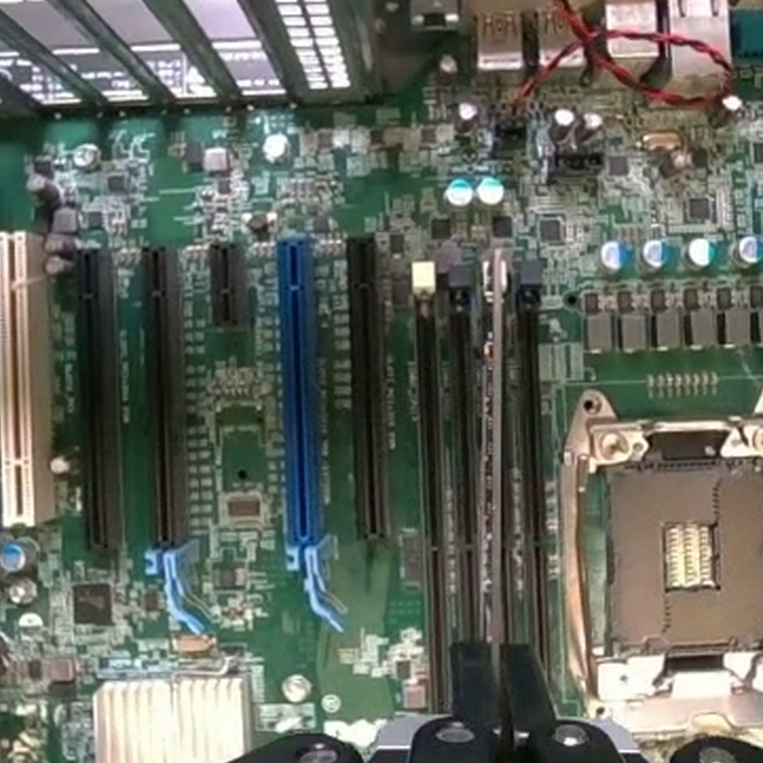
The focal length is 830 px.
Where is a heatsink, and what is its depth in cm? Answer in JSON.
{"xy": [165, 736], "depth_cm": 24.5}
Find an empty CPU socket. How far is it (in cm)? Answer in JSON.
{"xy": [685, 546], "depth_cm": 25.4}
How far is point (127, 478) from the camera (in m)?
0.26
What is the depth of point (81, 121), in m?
0.26
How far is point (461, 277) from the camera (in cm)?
23.5
